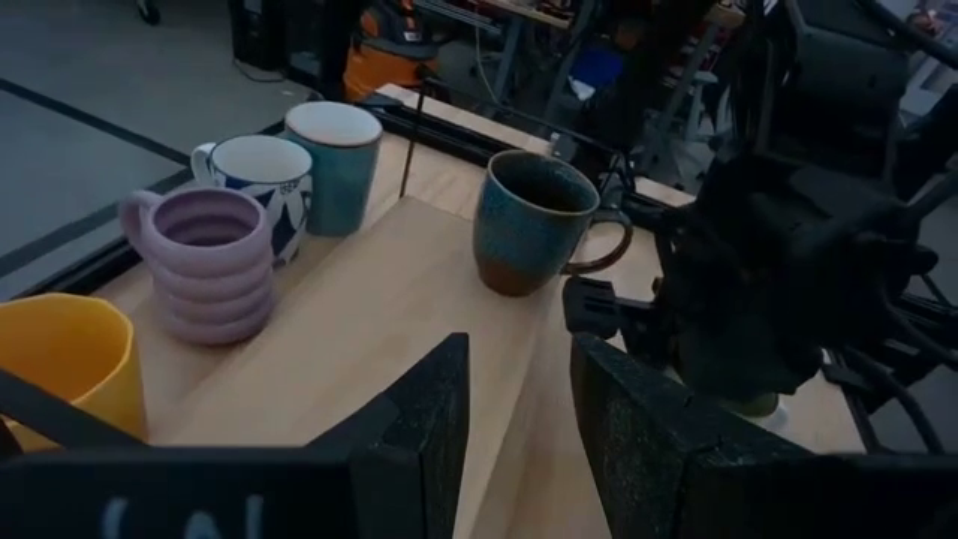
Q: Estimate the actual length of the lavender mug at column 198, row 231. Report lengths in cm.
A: Estimated 12.0 cm.
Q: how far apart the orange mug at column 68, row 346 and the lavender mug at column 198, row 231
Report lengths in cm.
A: Looks like 12.4 cm.
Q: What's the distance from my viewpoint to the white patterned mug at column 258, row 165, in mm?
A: Close to 414 mm.
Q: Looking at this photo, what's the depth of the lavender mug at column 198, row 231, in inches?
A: 15.0 in from the camera.
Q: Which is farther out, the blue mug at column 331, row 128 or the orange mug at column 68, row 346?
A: The blue mug is further.
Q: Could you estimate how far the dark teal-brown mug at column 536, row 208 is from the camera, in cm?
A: Around 38.5 cm.
